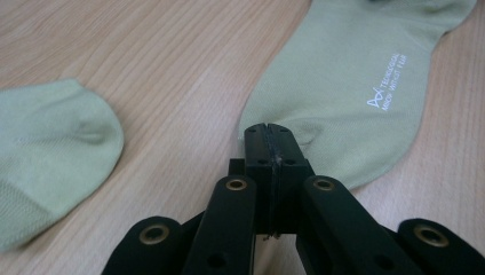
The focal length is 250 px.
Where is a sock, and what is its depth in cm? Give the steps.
Location: (343, 86)
Endpoints: (289, 42), (423, 104)
Span in pixels = √((423 − 289)² + (104 − 42)²) = 148 px
Real span ≈ 7.9 cm
Depth = focal length × real span / span in pixels = 250 × 7.9 / 148 = 13.3 cm
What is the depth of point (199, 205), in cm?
10.5
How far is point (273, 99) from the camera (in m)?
0.112
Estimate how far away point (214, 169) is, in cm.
11.3
